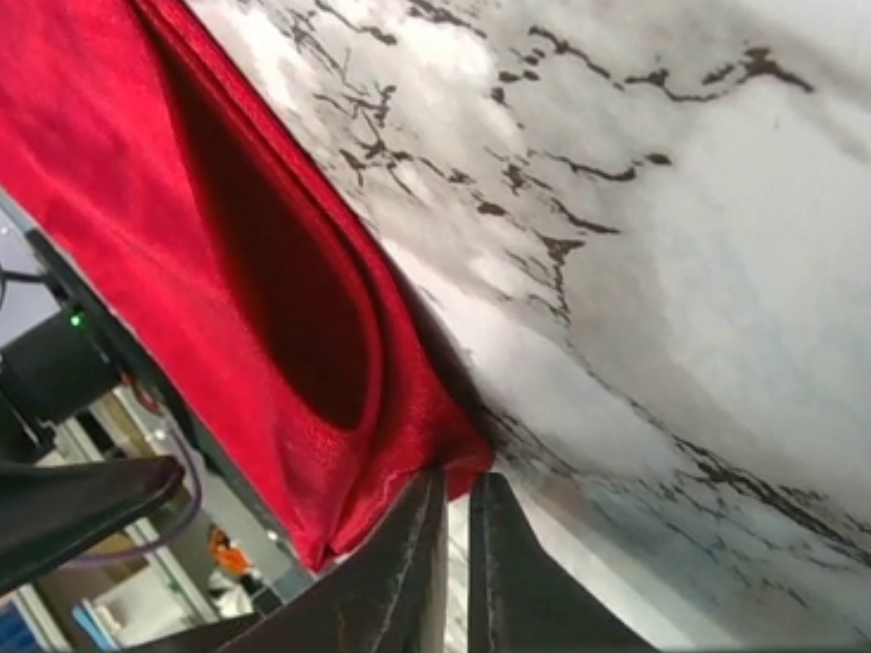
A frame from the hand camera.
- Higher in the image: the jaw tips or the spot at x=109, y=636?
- The jaw tips
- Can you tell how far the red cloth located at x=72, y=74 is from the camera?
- About 7.9 inches
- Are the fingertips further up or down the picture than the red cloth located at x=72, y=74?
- Down
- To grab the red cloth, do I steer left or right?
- Left
